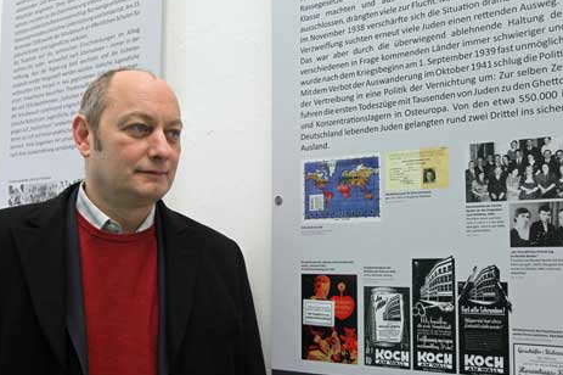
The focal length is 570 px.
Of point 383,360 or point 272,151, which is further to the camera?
point 272,151

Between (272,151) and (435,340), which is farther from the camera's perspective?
(272,151)

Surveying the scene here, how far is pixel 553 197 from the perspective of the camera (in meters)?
0.99

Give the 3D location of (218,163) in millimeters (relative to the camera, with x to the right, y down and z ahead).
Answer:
(-159, -59, 1450)

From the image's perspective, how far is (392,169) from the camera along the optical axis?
1.18m

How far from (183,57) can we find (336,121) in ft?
1.69

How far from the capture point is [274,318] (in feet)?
4.29

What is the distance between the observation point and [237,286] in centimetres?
127

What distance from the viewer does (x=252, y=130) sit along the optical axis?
1401 mm

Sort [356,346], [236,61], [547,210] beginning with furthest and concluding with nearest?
[236,61], [356,346], [547,210]

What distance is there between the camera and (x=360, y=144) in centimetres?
123

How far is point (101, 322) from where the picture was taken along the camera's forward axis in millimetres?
1161

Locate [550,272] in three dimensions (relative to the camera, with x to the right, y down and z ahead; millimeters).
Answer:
(469, 147, 981)

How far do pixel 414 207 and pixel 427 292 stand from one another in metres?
0.17

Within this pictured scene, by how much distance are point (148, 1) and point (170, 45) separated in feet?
0.46

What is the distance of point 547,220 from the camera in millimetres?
989

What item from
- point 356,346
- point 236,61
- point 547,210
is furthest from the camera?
point 236,61

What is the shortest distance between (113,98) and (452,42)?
2.25 feet

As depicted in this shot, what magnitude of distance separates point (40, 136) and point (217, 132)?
67 cm

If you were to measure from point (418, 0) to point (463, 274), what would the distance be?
1.83 feet

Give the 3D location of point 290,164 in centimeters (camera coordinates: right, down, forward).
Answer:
(2, -5, 132)

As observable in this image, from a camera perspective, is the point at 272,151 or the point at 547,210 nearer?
the point at 547,210

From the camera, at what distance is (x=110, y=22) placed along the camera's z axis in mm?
1675
